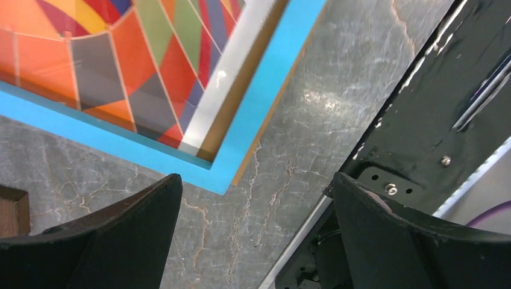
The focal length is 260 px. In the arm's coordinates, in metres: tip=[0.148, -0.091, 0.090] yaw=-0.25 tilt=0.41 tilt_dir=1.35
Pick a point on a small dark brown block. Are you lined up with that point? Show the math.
Small dark brown block: at (15, 213)
Where the gripper would land: (257, 136)
Gap right in the image: about -0.235 m
Gap up in the image: about -0.085 m
Image right, in the arm's axes = (cos(yaw), sin(yaw)) = (cos(-0.25), sin(-0.25)) = (0.969, -0.247)
Image up, in the arm's axes = (-sin(yaw), cos(yaw)) = (0.247, 0.969)
Move = gap right * image right + gap up * image up = -0.235 * (0.969, -0.247) + (-0.085) * (0.247, 0.969) = (-0.249, -0.024) m
Goal = tip + move = (0.148, -0.091) + (-0.249, -0.024) = (-0.101, -0.115) m
Distance to move = sqrt((-0.249)^2 + (-0.024)^2) = 0.250 m
Lined up (within 0.02 m)? 0.250 >= 0.02, so no
